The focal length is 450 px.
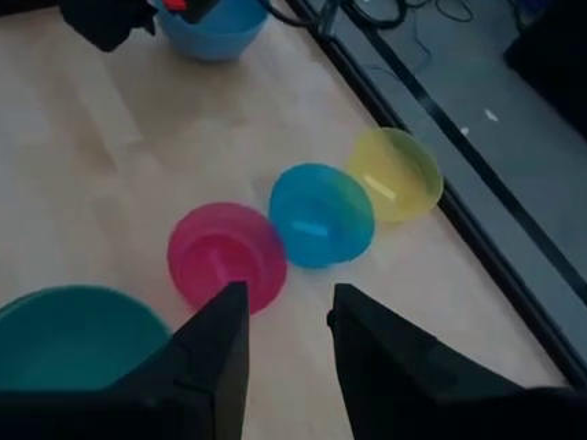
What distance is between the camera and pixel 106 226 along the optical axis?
1.458 ft

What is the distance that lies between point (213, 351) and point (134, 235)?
0.41 metres

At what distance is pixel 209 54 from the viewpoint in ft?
1.78

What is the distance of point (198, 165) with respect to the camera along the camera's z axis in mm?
511

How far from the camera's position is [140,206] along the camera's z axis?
0.47 metres

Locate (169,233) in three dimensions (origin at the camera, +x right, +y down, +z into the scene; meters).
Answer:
(-0.132, 0.014, 0.464)

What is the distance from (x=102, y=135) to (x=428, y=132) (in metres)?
1.44

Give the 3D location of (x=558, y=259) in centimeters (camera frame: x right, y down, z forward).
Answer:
(91.2, 13.7, 165.3)

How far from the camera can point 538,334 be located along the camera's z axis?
1.818ft

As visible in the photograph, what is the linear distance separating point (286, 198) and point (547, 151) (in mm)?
1722

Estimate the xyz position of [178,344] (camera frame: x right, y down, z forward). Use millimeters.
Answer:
(-19, 20, 72)

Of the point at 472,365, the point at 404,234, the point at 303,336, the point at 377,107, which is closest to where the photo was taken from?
the point at 472,365

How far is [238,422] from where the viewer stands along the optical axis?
0.284ft

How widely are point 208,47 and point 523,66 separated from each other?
6.212 feet

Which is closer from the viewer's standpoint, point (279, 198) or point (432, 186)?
point (279, 198)

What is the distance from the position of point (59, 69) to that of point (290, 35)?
1.056 ft

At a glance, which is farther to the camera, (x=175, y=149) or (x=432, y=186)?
(x=432, y=186)

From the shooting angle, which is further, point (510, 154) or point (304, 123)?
point (510, 154)

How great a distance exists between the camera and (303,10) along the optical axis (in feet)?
2.19

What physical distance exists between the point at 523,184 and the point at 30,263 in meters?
1.75

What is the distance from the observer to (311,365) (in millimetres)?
453

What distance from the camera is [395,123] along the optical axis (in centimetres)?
61.8

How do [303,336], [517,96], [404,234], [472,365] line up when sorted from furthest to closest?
[517,96], [404,234], [303,336], [472,365]
